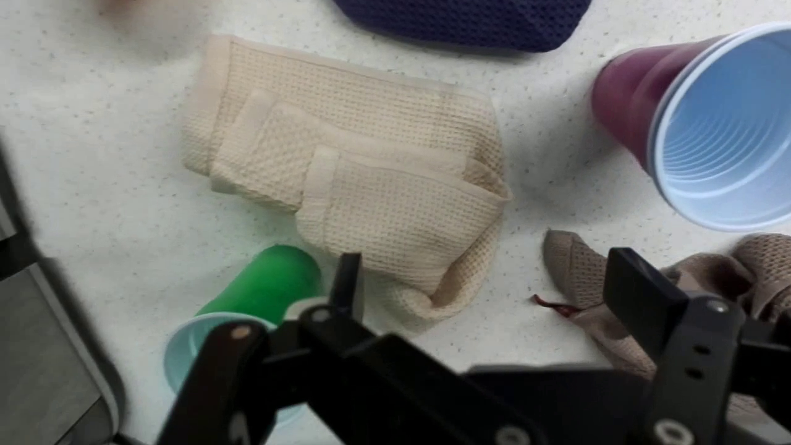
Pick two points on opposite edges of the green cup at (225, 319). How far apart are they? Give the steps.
True span ≈ 12.4 cm
Opposite edges: (164, 364), (312, 257)
Span in the image = √((312 - 164)² + (364 - 257)²) = 183 px
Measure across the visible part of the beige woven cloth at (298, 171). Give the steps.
True span ≈ 22.2 cm
Opposite edges: (184, 138), (499, 229)
Span in the image = √((499 - 184)² + (229 - 138)²) = 328 px
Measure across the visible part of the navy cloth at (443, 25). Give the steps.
True span ≈ 12.7 cm
Opposite edges: (364, 25), (576, 25)
Span in the image = 576 - 364 = 212 px
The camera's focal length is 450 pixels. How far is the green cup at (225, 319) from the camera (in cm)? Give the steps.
Depth = focal length × true span / span in the image = 450 × 12.4 / 183 = 30.5 cm
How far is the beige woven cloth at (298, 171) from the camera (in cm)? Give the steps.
Depth = focal length × true span / span in the image = 450 × 22.2 / 328 = 30.5 cm
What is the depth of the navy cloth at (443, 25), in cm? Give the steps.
Depth = focal length × true span / span in the image = 450 × 12.7 / 212 = 27.0 cm
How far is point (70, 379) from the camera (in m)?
0.354
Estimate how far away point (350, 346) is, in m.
0.100
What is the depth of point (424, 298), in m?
0.324
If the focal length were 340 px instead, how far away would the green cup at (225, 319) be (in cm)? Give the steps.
Depth = focal length × true span / span in the image = 340 × 12.4 / 183 = 23.0 cm
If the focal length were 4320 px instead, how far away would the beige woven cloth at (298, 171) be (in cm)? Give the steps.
Depth = focal length × true span / span in the image = 4320 × 22.2 / 328 = 292.4 cm
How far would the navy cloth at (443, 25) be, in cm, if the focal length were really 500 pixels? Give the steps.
Depth = focal length × true span / span in the image = 500 × 12.7 / 212 = 30.0 cm
